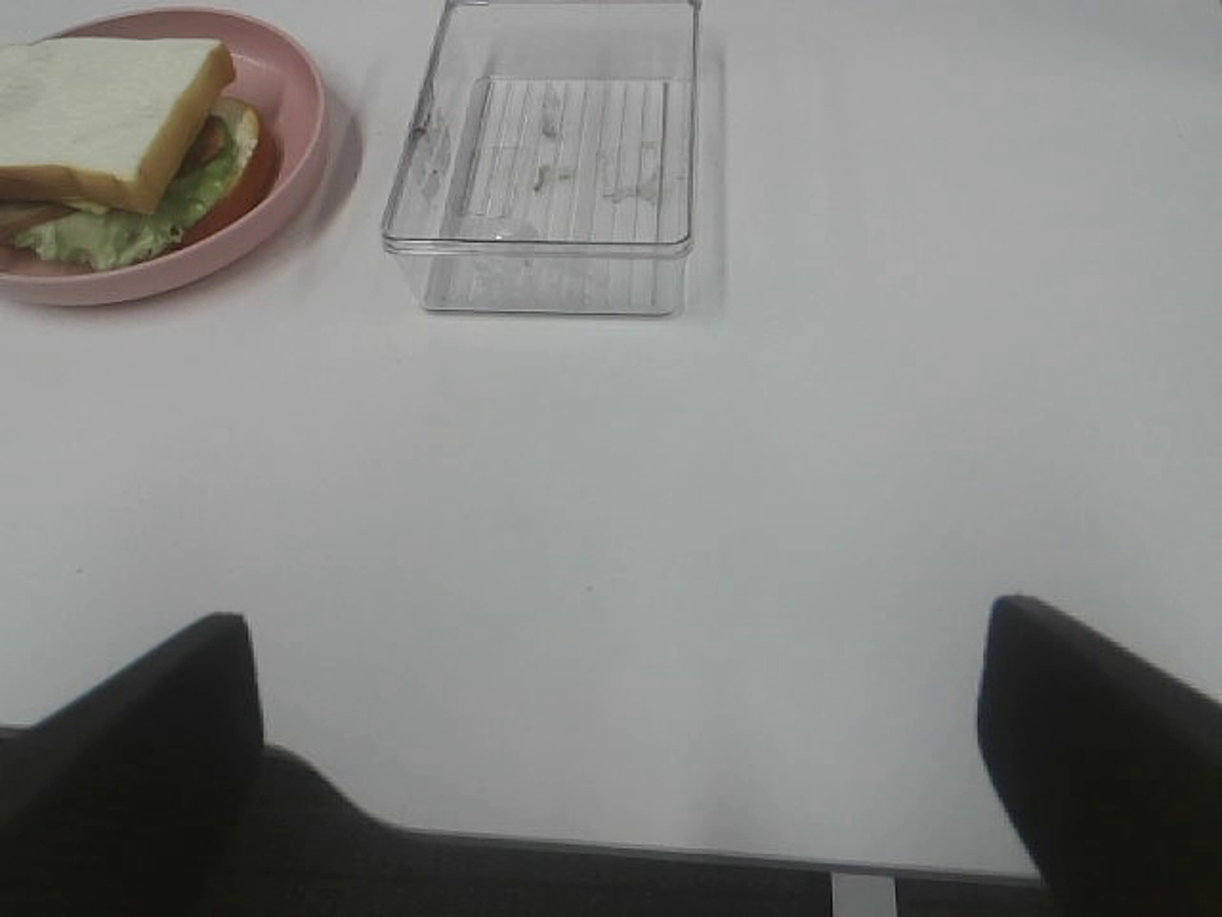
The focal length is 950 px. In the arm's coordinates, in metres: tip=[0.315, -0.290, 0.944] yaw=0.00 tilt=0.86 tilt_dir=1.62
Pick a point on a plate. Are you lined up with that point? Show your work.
Plate: at (289, 172)
Going straight down, the gripper lands at: (635, 834)
Gap right in the picture ≈ -0.169 m
Gap up in the picture ≈ 0.312 m
Picture right, in the arm's axes = (cos(yaw), sin(yaw)) = (cos(0.00), sin(0.00)) = (1.000, 0.000)
Picture up, in the arm's axes = (-sin(yaw), cos(yaw)) = (0.000, 1.000)
Move = gap right × picture right + gap up × picture up = -0.169 × (1.000, 0.000) + 0.312 × (0.000, 1.000) = (-0.169, 0.312) m
Target = tip + move = (0.315, -0.290) + (-0.169, 0.312) = (0.146, 0.022) m
Distance to move = √((-0.169)² + 0.312²) = 0.355 m
Lined up (within 0.02 m)? 0.355 ≥ 0.02, so no
